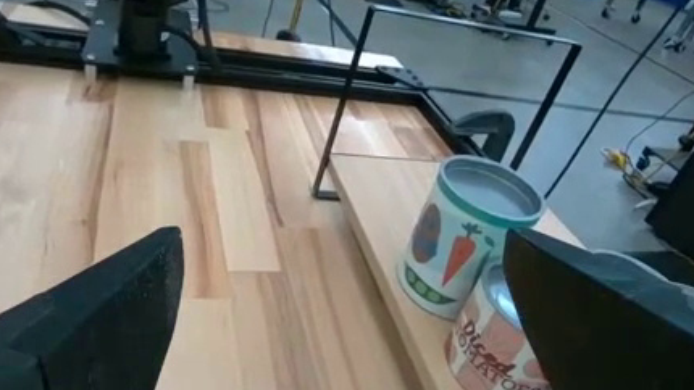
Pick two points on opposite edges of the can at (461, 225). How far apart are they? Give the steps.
Physical span ~ 10.1 cm
Opposite edges: (405, 291), (508, 170)
Span in pixels = sqrt((508 - 405)**2 + (291 - 170)**2) = 159 px
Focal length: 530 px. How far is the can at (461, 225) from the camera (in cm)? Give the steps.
Depth = focal length * physical span / span in pixels = 530 * 10.1 / 159 = 33.7 cm
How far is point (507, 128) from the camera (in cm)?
65.3
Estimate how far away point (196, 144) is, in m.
0.519
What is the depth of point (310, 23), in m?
3.111
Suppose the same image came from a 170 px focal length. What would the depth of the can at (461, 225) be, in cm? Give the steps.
Depth = focal length * physical span / span in pixels = 170 * 10.1 / 159 = 10.8 cm
